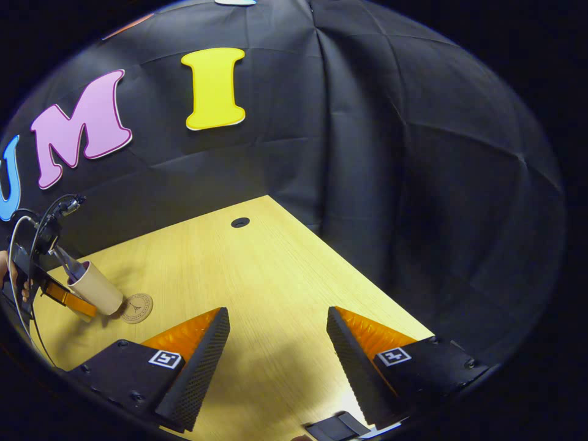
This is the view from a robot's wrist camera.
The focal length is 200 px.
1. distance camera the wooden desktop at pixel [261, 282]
approximately 13.2 in
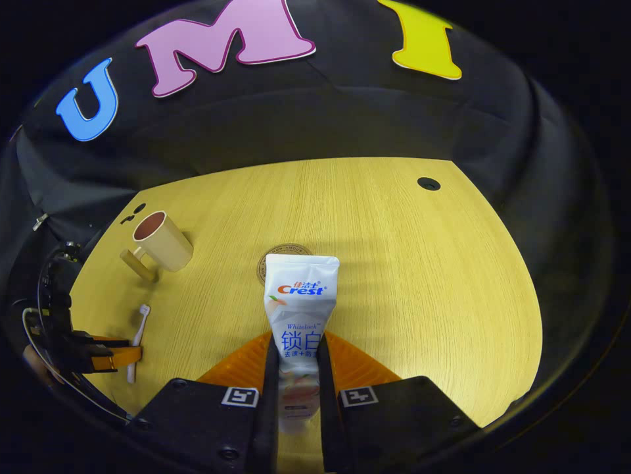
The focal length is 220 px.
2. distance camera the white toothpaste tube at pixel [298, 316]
approximately 4.4 in
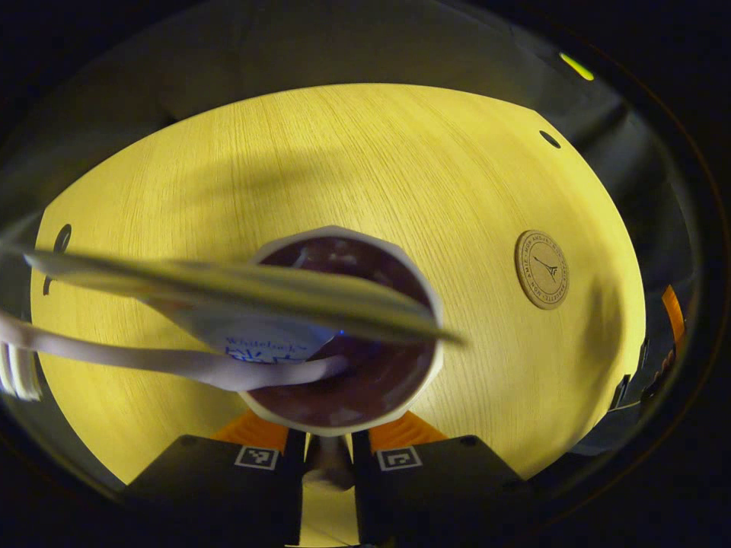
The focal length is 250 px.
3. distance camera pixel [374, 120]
approximately 9.3 in
